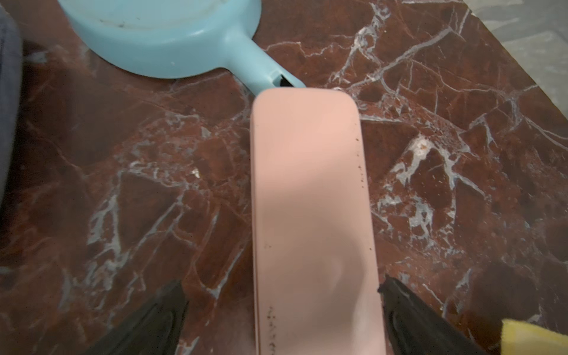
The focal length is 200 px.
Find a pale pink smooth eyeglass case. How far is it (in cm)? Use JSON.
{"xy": [318, 307], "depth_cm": 10.4}
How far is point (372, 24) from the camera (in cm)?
20.0
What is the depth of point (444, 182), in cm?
17.3
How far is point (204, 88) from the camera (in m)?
0.156
